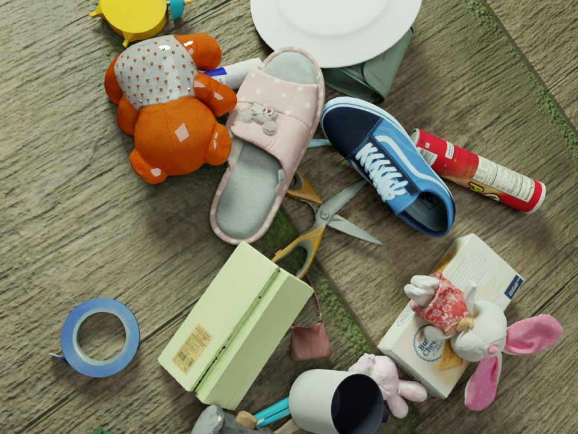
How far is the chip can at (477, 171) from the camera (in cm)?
81.6
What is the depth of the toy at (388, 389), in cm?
73.9
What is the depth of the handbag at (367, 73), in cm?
79.4
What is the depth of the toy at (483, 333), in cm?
70.0
